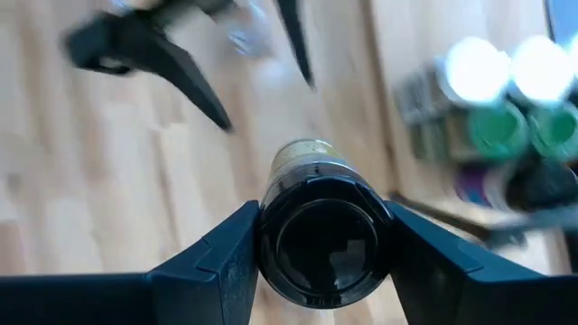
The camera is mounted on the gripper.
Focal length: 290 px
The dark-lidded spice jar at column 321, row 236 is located 20 millimeters from the end effector's fingertips.
